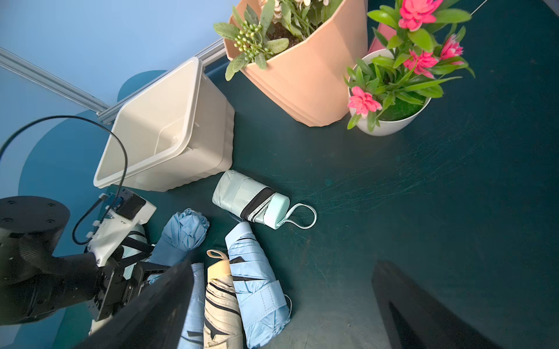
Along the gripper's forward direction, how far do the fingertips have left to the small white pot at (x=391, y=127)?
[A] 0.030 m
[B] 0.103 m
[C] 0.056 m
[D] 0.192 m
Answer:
[D]
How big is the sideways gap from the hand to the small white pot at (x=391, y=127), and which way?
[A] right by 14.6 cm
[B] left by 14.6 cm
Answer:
[A]
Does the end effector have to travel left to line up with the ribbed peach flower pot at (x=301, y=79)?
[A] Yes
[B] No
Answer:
[B]
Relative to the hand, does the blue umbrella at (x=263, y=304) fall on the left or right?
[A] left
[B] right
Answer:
[A]
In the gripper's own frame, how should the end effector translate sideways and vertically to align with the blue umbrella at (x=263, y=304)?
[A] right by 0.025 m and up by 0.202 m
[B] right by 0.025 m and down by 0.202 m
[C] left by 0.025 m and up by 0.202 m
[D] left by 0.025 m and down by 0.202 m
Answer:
[D]
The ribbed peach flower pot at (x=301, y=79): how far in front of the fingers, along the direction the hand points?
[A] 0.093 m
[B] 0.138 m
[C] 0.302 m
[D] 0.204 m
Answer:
[D]
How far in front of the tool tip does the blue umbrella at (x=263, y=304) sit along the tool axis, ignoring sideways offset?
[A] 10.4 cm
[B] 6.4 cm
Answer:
[A]
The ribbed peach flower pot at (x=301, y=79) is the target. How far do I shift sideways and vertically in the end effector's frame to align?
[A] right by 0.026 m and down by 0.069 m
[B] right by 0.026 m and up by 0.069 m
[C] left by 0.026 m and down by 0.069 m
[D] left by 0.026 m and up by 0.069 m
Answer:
[B]
